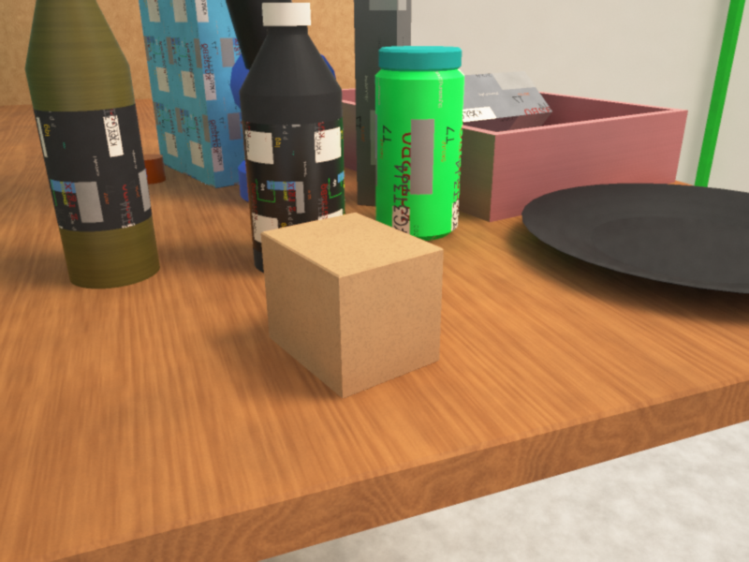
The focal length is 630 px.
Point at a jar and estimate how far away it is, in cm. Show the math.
Position in the image: (418, 139)
Endpoints: (375, 143), (461, 143)
Span in the image = 461 - 375 = 86 px
Physical span ≈ 6.5 cm
Distance from the camera = focal length · physical span / span in the image = 630 · 6.5 / 86 = 47.6 cm
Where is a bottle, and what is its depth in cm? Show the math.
Position in the image: (291, 128)
Endpoints: (244, 139), (342, 131)
Span in the image = √((342 - 244)² + (139 - 131)²) = 98 px
Physical span ≈ 6.4 cm
Distance from the camera = focal length · physical span / span in the image = 630 · 6.4 / 98 = 41.1 cm
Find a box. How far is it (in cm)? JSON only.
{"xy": [353, 300], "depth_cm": 27.9}
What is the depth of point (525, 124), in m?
0.751
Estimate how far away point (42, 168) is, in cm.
75.4
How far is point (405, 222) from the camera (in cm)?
49.0
